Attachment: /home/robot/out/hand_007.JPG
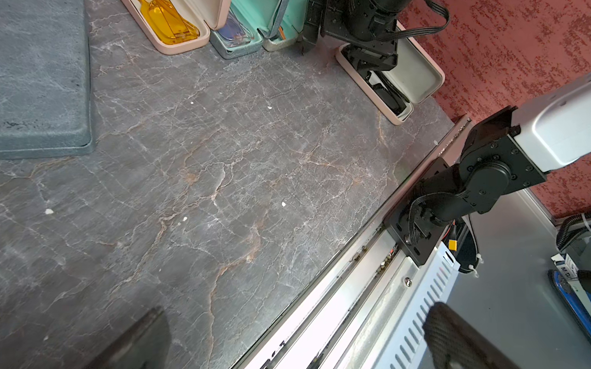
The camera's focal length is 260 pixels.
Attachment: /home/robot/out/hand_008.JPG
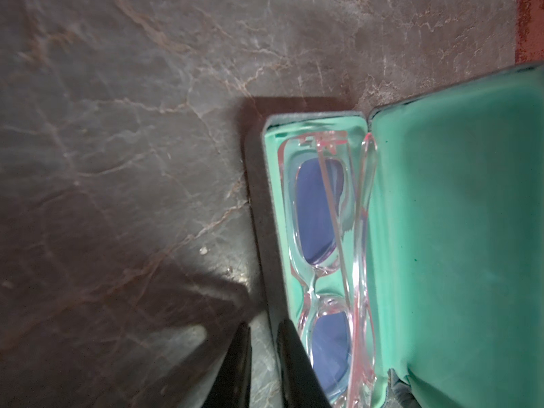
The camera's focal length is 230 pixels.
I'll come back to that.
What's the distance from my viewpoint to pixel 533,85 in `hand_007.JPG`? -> 49.2 centimetres.
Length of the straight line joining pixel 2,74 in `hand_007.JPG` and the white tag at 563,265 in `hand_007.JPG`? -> 77.6 centimetres.
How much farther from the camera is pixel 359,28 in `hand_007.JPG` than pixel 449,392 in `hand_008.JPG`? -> 19.1 centimetres.
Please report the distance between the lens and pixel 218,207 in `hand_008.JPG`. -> 9.2 centimetres.
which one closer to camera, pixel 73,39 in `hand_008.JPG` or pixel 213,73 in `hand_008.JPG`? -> Pixel 73,39 in `hand_008.JPG`.
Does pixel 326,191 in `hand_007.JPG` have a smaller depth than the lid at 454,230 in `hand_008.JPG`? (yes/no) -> No.
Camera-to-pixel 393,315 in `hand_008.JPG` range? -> 13.4 centimetres.
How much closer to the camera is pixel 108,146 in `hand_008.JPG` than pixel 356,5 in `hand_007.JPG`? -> 22.3 centimetres.
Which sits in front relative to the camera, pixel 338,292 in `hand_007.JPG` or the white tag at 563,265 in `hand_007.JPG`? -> Pixel 338,292 in `hand_007.JPG`.
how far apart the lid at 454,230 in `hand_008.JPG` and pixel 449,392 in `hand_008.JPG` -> 8.3 centimetres.
